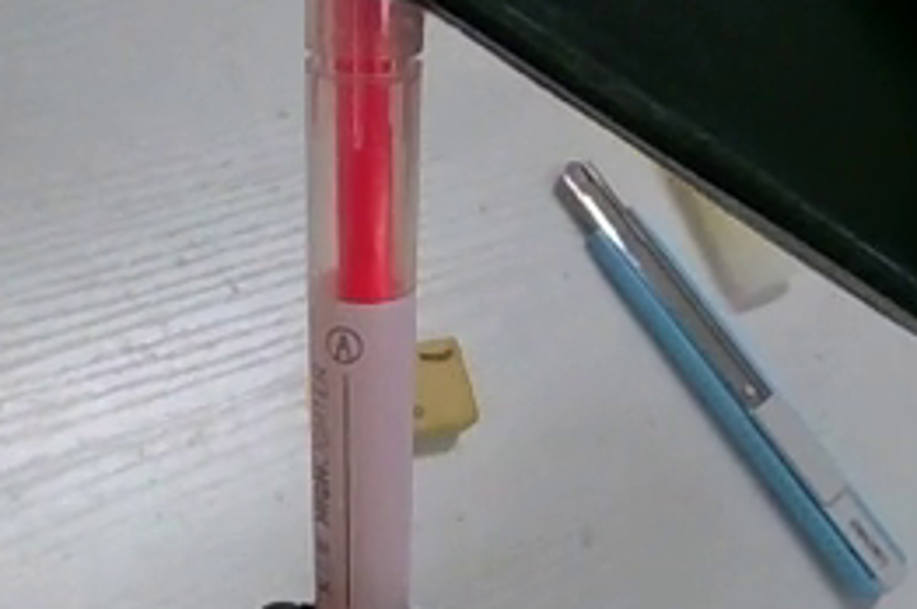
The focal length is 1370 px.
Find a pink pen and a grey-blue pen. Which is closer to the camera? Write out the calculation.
Pink pen: pixel (365, 36), depth ≈ 11.4 cm
Grey-blue pen: pixel (778, 446), depth ≈ 36.7 cm
Depths: 11.4 < 36.7
Answer: pink pen
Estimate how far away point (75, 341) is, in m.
0.310
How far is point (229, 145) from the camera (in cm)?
33.7
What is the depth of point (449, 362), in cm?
33.2
